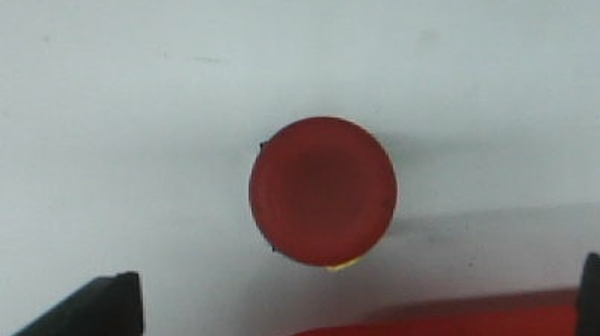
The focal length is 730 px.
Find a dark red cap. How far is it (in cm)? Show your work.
Location: (322, 188)
Edges: (323, 118), (323, 265)
Size in the image = 265 - 118 = 147 px
Physical size ≈ 3.9 cm
Depth = focal length × physical size / size in the image = 730 × 3.9 / 147 = 19.4 cm
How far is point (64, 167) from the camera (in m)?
0.256
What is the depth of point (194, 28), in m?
0.266
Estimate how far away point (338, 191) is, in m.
0.192
